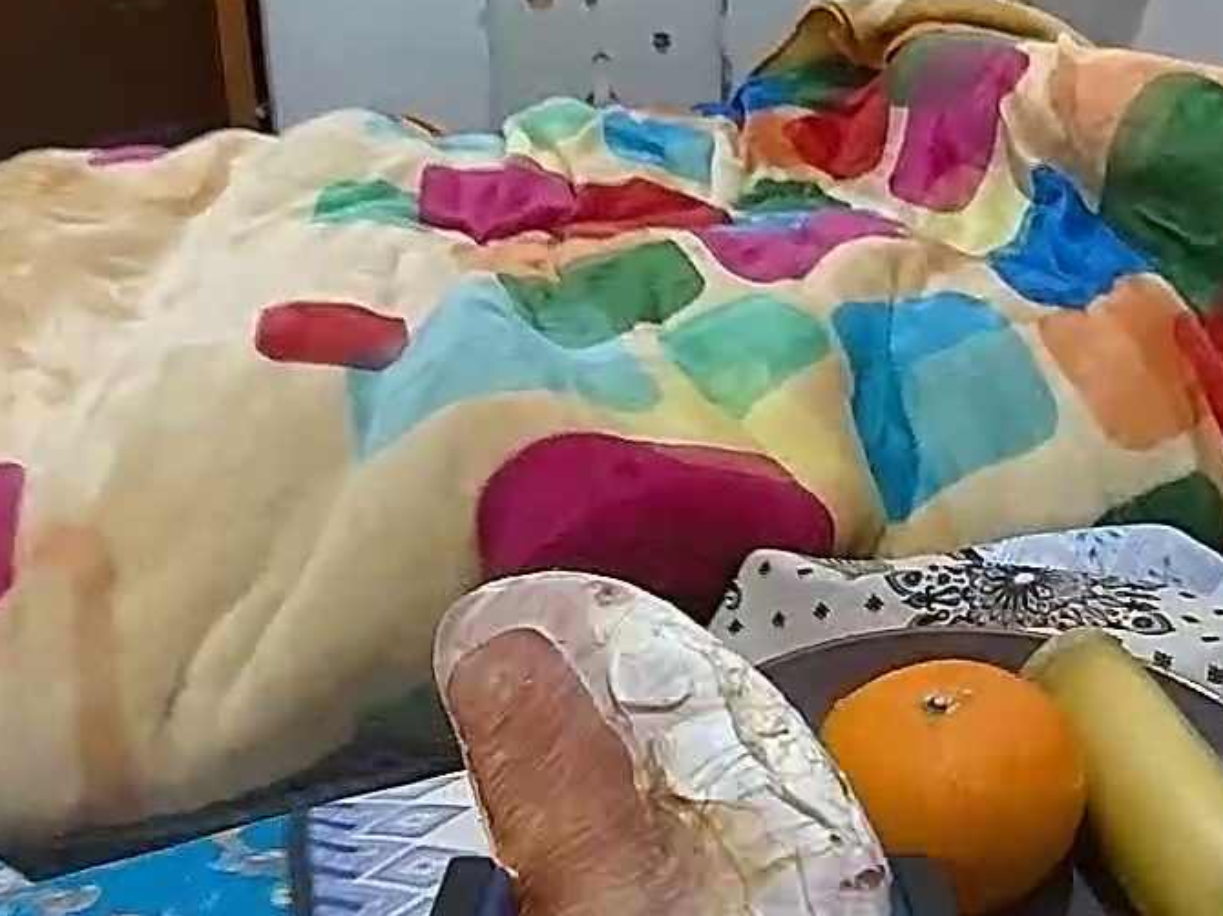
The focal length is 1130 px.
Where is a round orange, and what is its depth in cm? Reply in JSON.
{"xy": [962, 765], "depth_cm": 23.3}
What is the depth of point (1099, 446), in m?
0.540
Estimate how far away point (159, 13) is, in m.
2.003
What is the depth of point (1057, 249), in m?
0.689
